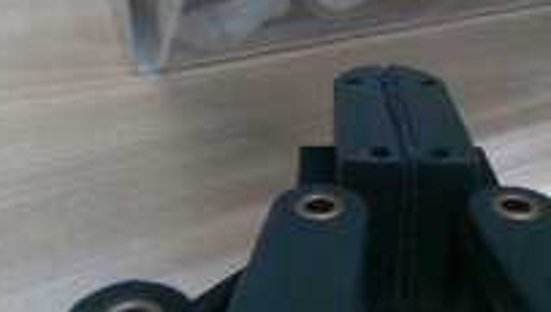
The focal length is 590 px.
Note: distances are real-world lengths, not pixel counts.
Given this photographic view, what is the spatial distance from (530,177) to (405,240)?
15.8 cm

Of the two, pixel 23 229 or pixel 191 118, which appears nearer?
pixel 23 229

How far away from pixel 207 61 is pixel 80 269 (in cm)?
8.8

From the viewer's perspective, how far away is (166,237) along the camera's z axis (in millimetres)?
194

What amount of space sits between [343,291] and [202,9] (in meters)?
0.126

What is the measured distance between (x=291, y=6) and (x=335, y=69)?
1.96 inches

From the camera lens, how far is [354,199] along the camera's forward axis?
7.9 cm

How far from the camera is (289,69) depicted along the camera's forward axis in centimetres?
24.0

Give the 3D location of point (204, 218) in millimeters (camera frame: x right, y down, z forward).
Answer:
(-22, 20, 199)

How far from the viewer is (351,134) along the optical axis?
0.094 meters

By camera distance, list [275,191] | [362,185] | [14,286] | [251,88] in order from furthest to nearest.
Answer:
1. [251,88]
2. [275,191]
3. [14,286]
4. [362,185]

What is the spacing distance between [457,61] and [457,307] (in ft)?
0.627

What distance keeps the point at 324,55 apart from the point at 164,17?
8.9cm

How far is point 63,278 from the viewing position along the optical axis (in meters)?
0.184

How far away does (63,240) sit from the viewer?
19.1cm

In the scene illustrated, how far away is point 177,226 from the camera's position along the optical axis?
19.7 cm

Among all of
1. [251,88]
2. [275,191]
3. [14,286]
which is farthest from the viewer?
[251,88]

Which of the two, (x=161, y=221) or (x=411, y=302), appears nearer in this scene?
(x=411, y=302)

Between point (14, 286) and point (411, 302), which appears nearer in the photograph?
point (411, 302)

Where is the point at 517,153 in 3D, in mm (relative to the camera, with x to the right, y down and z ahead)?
(98, -1, 229)

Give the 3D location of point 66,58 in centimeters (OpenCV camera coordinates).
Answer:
(-7.7, -3.7, 23.0)

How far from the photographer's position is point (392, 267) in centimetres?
8.8

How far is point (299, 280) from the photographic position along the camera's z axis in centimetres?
6.5
